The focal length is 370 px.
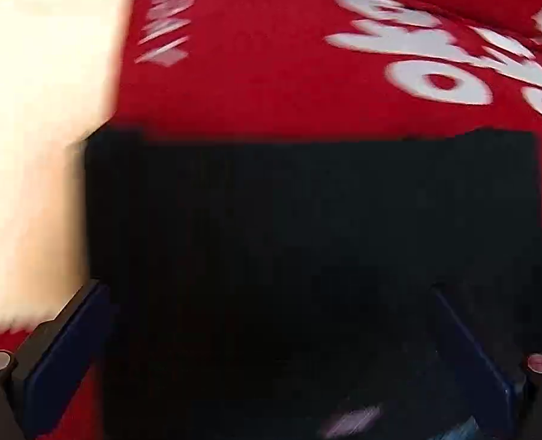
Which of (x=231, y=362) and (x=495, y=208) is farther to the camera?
(x=495, y=208)

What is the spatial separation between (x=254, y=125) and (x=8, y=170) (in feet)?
0.586

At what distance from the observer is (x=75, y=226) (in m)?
0.203

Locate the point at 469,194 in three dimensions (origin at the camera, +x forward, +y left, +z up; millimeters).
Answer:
(167, -100, 10)

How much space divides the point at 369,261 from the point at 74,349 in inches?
4.59

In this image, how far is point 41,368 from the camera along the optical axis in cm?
6.8

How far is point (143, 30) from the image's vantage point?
0.282 meters

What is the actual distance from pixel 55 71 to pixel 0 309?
0.618ft

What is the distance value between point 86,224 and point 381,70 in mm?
268

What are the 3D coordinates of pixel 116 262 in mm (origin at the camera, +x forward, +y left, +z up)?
(141, 62, -18)

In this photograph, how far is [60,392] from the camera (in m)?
0.074

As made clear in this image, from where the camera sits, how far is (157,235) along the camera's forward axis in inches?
5.77

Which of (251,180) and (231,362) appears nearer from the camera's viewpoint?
(231,362)

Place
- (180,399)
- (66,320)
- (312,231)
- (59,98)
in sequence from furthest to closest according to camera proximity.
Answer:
(59,98), (312,231), (180,399), (66,320)

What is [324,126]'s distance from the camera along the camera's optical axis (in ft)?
0.837

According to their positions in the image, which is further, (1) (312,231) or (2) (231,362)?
(1) (312,231)

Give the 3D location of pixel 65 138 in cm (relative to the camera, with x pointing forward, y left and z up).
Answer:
(22.4, 14.4, 5.4)

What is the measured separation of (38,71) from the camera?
0.239 m

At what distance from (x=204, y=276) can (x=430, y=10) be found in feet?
1.391

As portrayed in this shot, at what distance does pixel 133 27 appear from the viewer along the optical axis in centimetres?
28.4

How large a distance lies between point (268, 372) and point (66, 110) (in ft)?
0.740

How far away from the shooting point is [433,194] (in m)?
0.164

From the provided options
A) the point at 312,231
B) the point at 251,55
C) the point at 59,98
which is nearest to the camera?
the point at 312,231
